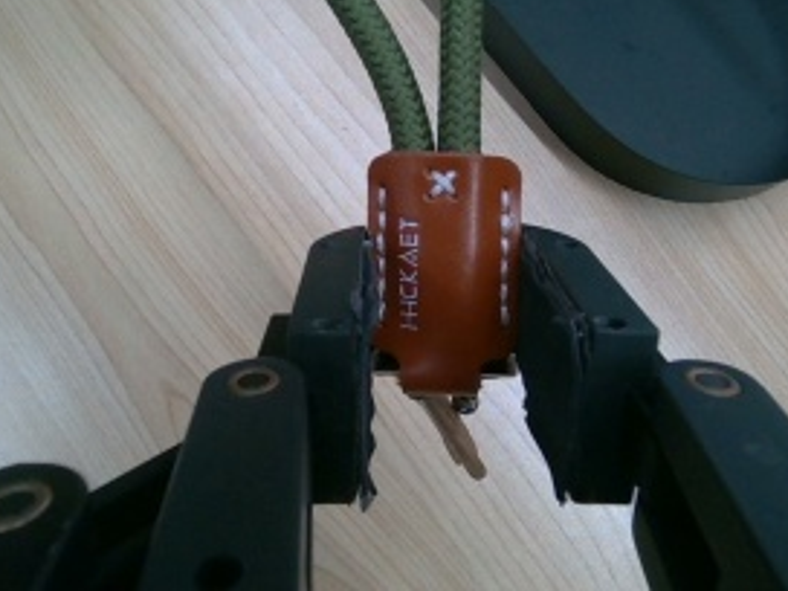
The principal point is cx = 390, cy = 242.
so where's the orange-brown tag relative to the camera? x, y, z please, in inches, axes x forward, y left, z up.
3.7, -0.3, 0.3
